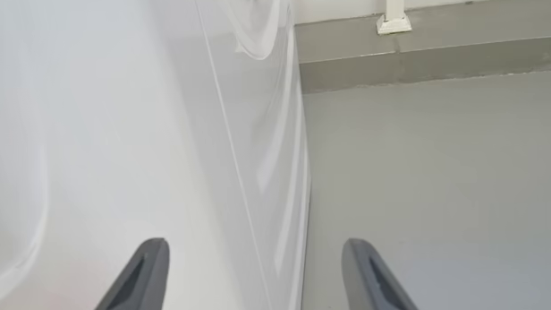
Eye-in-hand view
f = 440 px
From where this photo was taken, how far away is the washing machine at pixel (x=99, y=128)?
Answer: approximately 19.6 cm
From where this photo was taken, how far away is the point at (x=117, y=94)?
Answer: approximately 18.4 cm
From where this photo was taken, how far away is the point at (x=244, y=83)?
Answer: approximately 28.8 cm
From where this photo was taken, how far away is the point at (x=370, y=266)?
Answer: approximately 8.5 cm
From where this photo was taken, how far away is the point at (x=404, y=216)?
Answer: approximately 64.6 cm
From where this photo was taken, how far away is the point at (x=105, y=92)?
Answer: approximately 18.4 cm
